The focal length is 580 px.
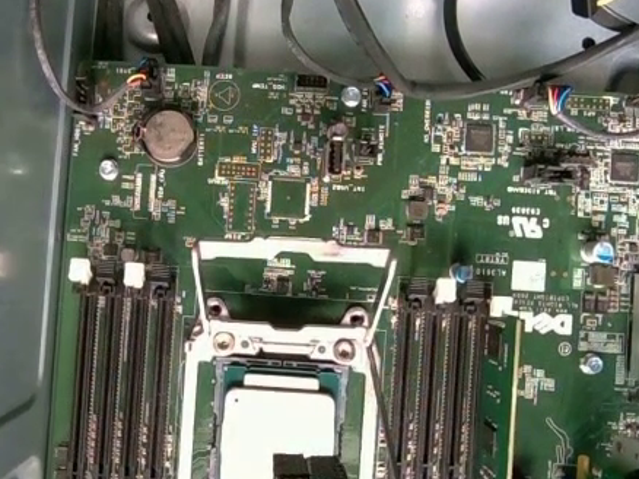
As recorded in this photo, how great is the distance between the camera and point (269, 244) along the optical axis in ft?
0.733

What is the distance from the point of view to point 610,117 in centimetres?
24.0

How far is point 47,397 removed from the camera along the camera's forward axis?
0.217 metres

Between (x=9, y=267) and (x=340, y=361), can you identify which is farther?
(x=340, y=361)

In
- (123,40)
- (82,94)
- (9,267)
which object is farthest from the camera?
(123,40)

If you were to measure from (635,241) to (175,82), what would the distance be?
0.193 m

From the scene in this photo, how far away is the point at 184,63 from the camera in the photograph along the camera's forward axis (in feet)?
0.778

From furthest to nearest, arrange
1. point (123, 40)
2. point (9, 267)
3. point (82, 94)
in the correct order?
point (123, 40) > point (82, 94) > point (9, 267)

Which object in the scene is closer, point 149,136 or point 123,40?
point 149,136

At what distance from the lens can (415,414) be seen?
0.229 metres

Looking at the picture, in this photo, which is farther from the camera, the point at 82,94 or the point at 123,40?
the point at 123,40

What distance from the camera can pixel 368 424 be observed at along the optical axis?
22.8 centimetres

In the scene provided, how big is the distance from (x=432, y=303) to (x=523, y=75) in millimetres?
94

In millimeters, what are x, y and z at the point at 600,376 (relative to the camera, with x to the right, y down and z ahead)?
(109, 53, 236)

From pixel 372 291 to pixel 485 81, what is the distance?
9.3cm

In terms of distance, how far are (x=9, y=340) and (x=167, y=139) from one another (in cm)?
9.3

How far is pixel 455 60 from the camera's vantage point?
0.795 feet

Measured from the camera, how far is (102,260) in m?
0.211

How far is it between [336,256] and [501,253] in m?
0.065

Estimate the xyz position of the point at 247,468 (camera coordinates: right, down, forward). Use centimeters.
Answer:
(-2.7, 8.6, 21.6)

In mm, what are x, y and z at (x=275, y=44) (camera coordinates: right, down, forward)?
(-19, -83, 245)

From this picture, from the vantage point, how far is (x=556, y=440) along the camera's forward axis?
0.235 meters

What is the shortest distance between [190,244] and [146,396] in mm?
62
